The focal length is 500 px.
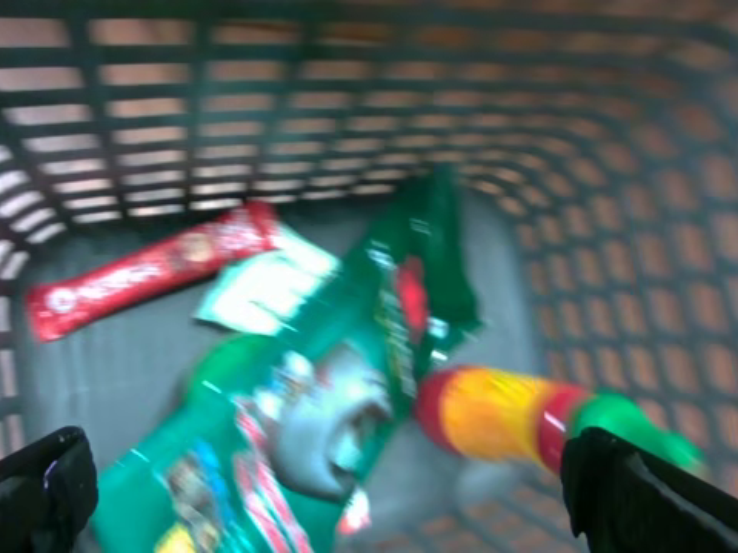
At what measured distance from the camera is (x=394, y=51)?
196mm

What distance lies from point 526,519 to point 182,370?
9.55 inches

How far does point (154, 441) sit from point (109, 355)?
153 millimetres

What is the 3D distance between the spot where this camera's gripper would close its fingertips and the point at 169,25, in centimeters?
13.7

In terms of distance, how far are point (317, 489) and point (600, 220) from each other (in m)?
0.248

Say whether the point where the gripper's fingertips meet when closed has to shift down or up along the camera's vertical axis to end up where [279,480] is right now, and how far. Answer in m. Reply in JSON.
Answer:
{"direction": "down", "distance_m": 0.059}

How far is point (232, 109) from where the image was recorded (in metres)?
0.209

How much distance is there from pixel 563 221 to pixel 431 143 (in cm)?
12.9

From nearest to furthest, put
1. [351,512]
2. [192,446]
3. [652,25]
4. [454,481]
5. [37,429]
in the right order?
1. [192,446]
2. [652,25]
3. [37,429]
4. [351,512]
5. [454,481]

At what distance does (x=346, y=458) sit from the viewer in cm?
25.5

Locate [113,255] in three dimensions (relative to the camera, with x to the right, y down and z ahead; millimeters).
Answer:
(-160, -13, 301)

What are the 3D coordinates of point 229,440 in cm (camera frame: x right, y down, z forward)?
(-5.6, 6.5, 19.5)

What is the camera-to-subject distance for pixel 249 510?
20.7 centimetres

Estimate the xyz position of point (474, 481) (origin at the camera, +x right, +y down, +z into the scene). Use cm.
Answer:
(7.6, 15.0, 36.9)

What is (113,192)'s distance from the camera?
0.841 feet

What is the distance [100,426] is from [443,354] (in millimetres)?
235

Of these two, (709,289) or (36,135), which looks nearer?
(36,135)

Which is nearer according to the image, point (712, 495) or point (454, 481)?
point (712, 495)

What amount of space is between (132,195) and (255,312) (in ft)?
0.322

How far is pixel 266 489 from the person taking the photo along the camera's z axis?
0.215 metres

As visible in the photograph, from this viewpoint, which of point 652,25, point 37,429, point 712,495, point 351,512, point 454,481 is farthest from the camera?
point 454,481

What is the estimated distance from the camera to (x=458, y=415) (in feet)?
1.015

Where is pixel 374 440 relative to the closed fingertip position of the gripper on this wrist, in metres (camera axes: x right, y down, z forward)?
(0.010, 0.060, 0.191)

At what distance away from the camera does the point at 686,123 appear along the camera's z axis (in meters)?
0.275

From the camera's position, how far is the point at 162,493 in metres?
0.168

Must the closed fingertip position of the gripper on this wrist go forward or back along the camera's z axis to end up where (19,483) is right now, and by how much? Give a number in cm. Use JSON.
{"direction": "back", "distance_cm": 2.5}
